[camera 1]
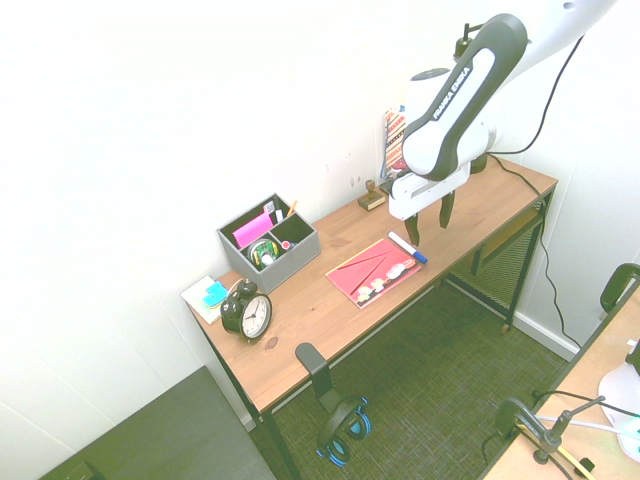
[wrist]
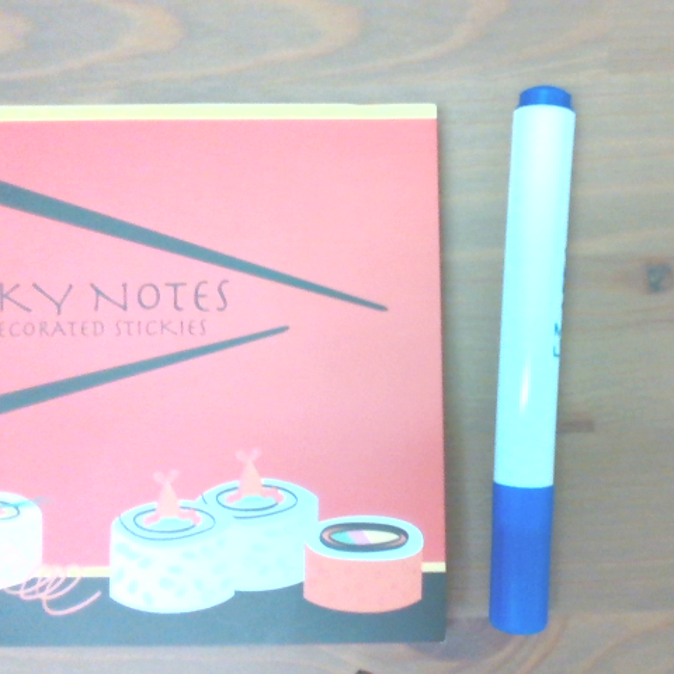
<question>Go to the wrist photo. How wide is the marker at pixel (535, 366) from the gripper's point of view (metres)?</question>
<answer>0.015 metres</answer>
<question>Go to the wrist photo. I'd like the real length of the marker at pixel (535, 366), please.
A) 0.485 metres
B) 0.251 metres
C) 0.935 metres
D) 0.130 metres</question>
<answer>D) 0.130 metres</answer>
